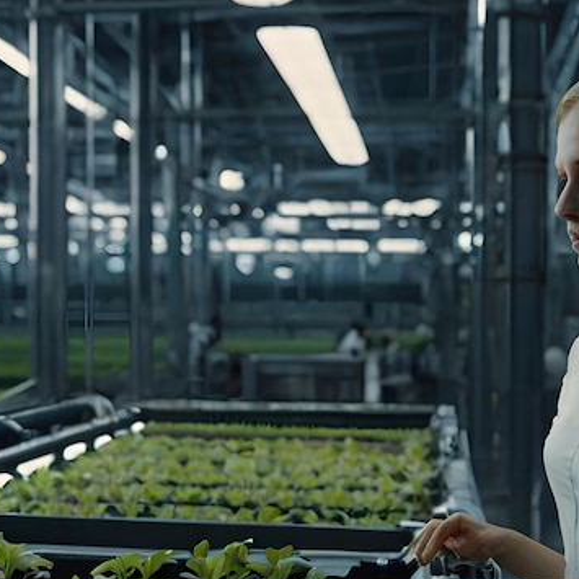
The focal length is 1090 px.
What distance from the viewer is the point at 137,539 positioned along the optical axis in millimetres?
1861

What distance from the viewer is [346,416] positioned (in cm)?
405

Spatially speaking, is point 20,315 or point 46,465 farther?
point 20,315

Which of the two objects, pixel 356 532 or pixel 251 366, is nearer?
pixel 356 532

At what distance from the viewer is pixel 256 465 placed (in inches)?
110

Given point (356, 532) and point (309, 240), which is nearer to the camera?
point (356, 532)

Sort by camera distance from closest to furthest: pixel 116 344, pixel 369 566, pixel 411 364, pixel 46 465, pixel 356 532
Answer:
pixel 369 566, pixel 356 532, pixel 46 465, pixel 116 344, pixel 411 364

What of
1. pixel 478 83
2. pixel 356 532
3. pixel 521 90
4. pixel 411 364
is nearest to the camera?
pixel 356 532

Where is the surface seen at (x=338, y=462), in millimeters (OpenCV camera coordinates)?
(130, 459, 2873)

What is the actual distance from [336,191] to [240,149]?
118 cm

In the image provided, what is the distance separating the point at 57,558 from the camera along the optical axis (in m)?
1.64

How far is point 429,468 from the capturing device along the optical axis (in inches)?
108

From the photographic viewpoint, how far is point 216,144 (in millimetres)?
12084

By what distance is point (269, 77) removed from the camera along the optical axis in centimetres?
1067

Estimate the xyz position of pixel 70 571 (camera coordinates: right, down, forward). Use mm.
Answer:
(-329, 424, 1622)

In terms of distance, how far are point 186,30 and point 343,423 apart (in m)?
5.48

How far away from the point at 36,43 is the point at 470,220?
3.62 meters

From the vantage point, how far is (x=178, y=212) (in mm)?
8420

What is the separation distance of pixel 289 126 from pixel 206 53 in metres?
2.04

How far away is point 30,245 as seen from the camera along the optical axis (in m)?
4.41

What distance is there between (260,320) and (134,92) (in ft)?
19.1

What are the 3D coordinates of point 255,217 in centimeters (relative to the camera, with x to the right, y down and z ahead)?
(-37, -78, 1192)

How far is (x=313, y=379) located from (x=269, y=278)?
110 inches
